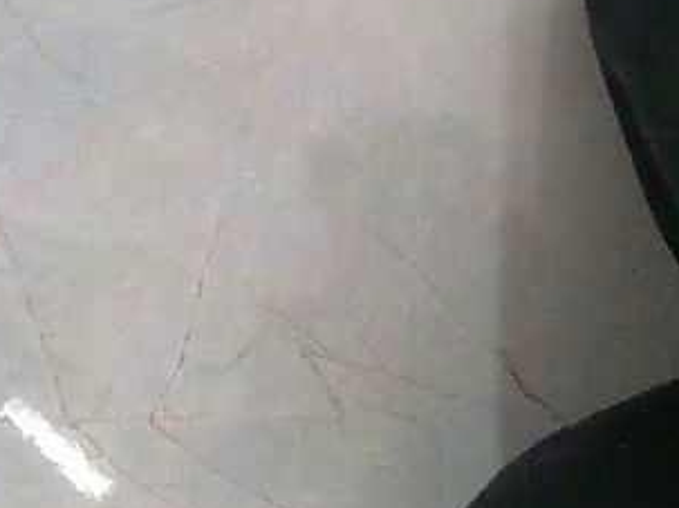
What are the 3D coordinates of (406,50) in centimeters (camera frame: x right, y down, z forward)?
(1.2, -3.4, 15.0)

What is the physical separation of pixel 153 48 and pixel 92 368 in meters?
0.06

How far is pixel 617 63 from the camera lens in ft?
0.46

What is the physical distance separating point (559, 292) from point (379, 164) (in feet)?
0.13

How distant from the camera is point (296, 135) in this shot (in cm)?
15.3

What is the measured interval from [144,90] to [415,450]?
3.07 inches

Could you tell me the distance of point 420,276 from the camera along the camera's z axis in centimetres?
15.3

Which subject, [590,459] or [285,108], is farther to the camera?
[285,108]

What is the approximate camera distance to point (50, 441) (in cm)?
16.0

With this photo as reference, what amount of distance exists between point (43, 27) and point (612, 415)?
0.12 meters

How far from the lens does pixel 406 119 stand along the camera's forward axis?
0.496ft

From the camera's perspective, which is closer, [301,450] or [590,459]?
[590,459]

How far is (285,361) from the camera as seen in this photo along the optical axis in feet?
0.51

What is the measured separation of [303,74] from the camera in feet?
0.50

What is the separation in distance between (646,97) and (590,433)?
5.4 cm

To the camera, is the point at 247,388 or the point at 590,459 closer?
the point at 590,459

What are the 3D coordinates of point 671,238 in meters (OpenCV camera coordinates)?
(0.057, -0.003, 0.148)

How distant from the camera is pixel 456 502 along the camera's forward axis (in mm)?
156

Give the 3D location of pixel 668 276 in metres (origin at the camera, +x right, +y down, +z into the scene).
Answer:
(0.058, 0.004, 0.150)

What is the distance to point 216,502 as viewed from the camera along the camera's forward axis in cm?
15.9

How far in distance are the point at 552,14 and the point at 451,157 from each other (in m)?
0.03
